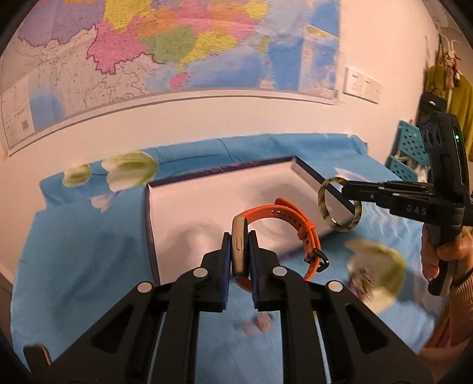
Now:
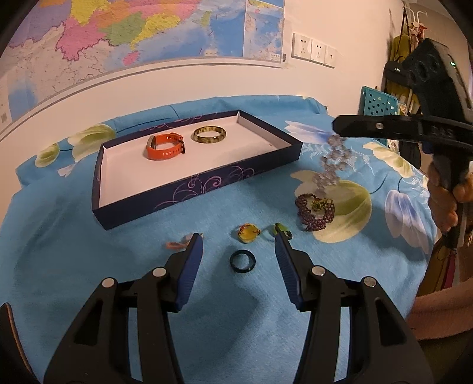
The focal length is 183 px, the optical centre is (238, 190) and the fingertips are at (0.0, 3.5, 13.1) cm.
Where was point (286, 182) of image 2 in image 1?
[340, 254]
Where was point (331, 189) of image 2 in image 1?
[376, 260]
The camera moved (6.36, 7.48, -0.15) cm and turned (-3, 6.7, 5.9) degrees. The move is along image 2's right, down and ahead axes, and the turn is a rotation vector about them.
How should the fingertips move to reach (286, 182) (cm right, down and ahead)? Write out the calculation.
In image 1: (340, 254)
Lens distortion: too large to triangulate
Estimated depth ~ 24.0 cm
Right of the camera ~ 6.5 cm
Down from the camera ~ -1.0 cm
From the fingertips = (right, down, depth) - fingertips = (6.5, -1.0, 24.0) - (0.0, 3.5, 13.1) = (6.5, -4.5, 10.9) cm
Between the fingers? no
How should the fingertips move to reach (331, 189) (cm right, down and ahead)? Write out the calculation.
In image 1: (376, 260)
Lens distortion: too large to triangulate
Estimated depth ~ 23.1 cm
Right of the camera ~ 13.1 cm
Down from the camera ~ -0.1 cm
From the fingertips = (right, down, depth) - fingertips = (13.1, -0.1, 23.1) - (0.0, 3.5, 13.1) = (13.1, -3.6, 10.0) cm
Between the fingers? no
